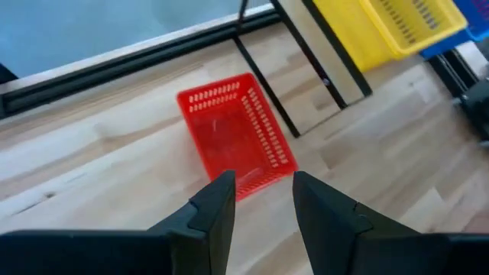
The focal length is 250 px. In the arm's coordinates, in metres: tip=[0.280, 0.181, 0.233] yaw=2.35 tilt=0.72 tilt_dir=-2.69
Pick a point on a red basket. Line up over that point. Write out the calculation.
Red basket: pixel (234, 134)
Going straight down, the gripper lands at: (205, 210)
Gap right in the picture ≈ 0.037 m
Gap up in the picture ≈ 0.113 m
Picture right, in the arm's axes = (cos(yaw), sin(yaw)) = (cos(2.35), sin(2.35)) = (-0.703, 0.711)
Picture up, in the arm's axes = (-sin(yaw), cos(yaw)) = (-0.711, -0.703)
Move = gap right * picture right + gap up * picture up = 0.037 * (-0.703, 0.711) + 0.113 * (-0.711, -0.703) = (-0.106, -0.053) m
New position = tip + move = (0.280, 0.181) + (-0.106, -0.053) = (0.174, 0.128) m
Distance to move = sqrt((-0.106)^2 + (-0.053)^2) = 0.119 m
Already lined up (within 0.02 m)? 0.119 >= 0.02, so no
